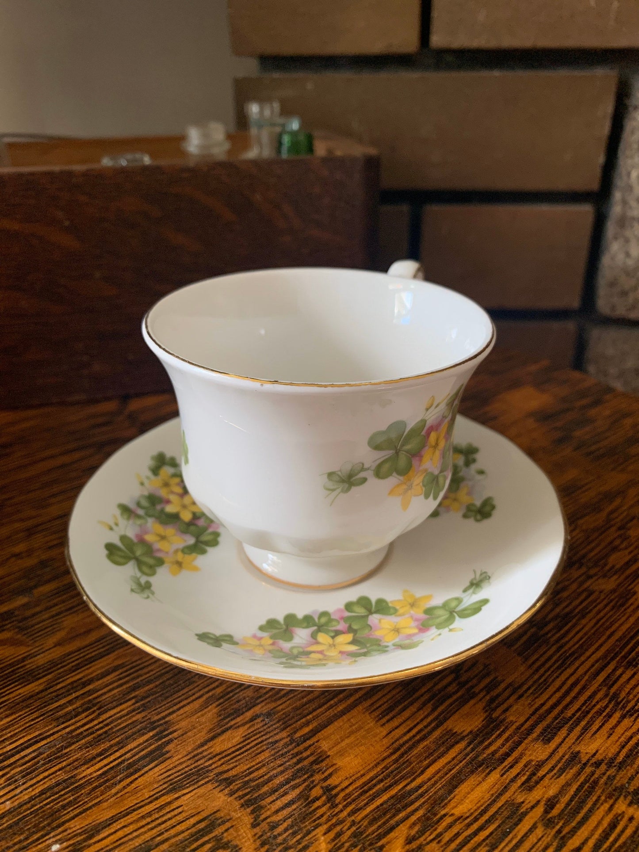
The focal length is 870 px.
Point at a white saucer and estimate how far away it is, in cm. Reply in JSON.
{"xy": [317, 624], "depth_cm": 24.4}
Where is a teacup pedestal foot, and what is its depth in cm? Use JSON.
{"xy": [315, 567], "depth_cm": 25.8}
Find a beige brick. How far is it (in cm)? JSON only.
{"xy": [460, 124], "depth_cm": 42.6}
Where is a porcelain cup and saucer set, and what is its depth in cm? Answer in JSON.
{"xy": [316, 489], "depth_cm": 23.2}
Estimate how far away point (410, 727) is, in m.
0.216
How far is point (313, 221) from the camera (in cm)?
34.9
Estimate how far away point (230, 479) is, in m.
0.241
